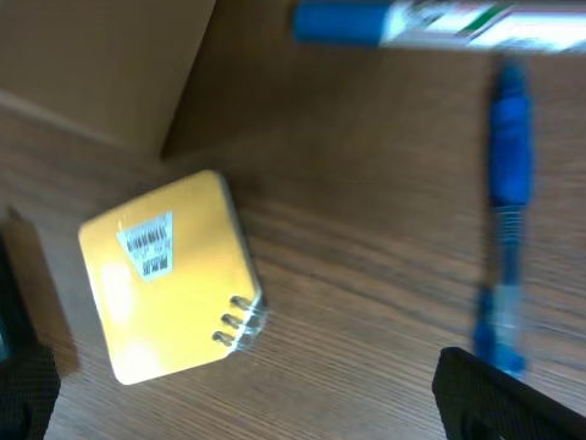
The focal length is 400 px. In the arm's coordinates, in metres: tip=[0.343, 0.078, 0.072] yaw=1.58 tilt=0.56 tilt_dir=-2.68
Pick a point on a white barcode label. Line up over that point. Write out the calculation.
White barcode label: pixel (144, 238)
Going straight down, the gripper lands at: (298, 310)
Offset right in the image ≈ -0.068 m
Offset up in the image ≈ 0.032 m
Image right, in the arm's axes = (cos(yaw), sin(yaw)) = (cos(1.58), sin(1.58)) = (-0.009, 1.000)
Image up, in the arm's axes = (-sin(yaw), cos(yaw)) = (-1.000, -0.009)
Move = offset right × image right + offset up × image up = -0.068 × (-0.009, 1.000) + 0.032 × (-1.000, -0.009) = (-0.031, -0.068) m
Target = tip + move = (0.343, 0.078) + (-0.031, -0.068) = (0.312, 0.010) m
Distance to move = √((-0.031)² + (-0.068)²) = 0.075 m
Lined up before moving (within 0.02 m)? 0.075 ≥ 0.02, so no
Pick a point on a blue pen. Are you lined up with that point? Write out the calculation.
Blue pen: pixel (510, 154)
Going straight down, the gripper lands at: (298, 310)
Offset right in the image ≈ 0.083 m
Offset up in the image ≈ 0.063 m
Image right, in the arm's axes = (cos(yaw), sin(yaw)) = (cos(1.58), sin(1.58)) = (-0.009, 1.000)
Image up, in the arm's axes = (-sin(yaw), cos(yaw)) = (-1.000, -0.009)
Move = offset right × image right + offset up × image up = 0.083 × (-0.009, 1.000) + 0.063 × (-1.000, -0.009) = (-0.064, 0.082) m
Target = tip + move = (0.343, 0.078) + (-0.064, 0.082) = (0.279, 0.160) m
Distance to move = √((-0.064)² + 0.082²) = 0.104 m
Lined up (within 0.02 m)? 0.104 ≥ 0.02, so no
